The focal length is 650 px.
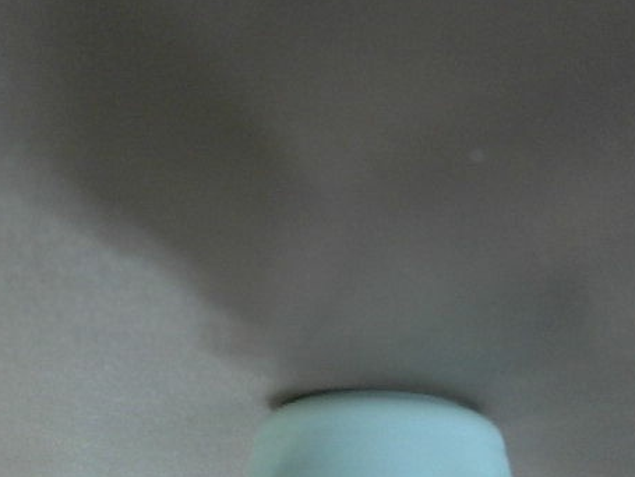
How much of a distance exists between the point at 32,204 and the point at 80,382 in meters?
0.077

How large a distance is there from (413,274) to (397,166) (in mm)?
25

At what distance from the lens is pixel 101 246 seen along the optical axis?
0.082 meters

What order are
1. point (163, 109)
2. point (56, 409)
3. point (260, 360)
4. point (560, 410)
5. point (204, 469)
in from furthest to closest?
point (204, 469) > point (56, 409) > point (560, 410) > point (260, 360) > point (163, 109)

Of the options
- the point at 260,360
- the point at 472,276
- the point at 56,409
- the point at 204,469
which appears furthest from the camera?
the point at 204,469

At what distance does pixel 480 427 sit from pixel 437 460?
1.9cm

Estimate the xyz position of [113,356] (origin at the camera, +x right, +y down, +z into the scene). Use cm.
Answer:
(-3.8, 2.2, 12.2)

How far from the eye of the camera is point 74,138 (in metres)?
0.062

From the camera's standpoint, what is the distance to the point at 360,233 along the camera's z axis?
0.076 m

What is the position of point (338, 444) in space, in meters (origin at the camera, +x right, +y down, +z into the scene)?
(0.004, 0.038, 0.120)

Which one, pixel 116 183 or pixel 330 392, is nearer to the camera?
pixel 116 183

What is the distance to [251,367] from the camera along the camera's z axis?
125mm

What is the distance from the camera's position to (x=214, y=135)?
6.0 centimetres

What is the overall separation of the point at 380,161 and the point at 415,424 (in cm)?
7.5

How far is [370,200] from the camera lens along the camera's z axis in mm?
69

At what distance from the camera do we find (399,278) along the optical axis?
8.6cm

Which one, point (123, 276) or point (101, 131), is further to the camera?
point (123, 276)

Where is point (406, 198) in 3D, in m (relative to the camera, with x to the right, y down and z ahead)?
(0.009, -0.004, 0.068)

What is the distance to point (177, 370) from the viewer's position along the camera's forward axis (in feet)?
0.419

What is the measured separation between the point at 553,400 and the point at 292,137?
10.2 centimetres

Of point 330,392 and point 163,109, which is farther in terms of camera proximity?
point 330,392

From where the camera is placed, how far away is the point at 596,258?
0.258 feet

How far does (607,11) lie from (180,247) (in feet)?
0.179
